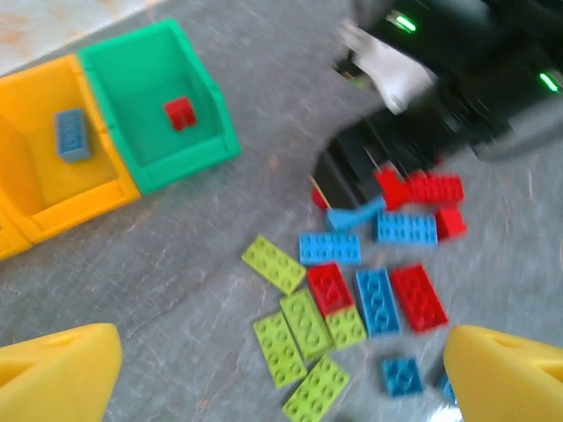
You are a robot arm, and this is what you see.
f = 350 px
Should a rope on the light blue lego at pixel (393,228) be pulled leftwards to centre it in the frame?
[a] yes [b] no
[a]

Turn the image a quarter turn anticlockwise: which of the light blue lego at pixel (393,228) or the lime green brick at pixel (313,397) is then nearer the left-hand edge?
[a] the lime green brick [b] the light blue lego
[b]

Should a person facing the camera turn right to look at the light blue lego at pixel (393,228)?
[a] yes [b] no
[b]

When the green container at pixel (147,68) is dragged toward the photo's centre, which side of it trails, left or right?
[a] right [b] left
[b]

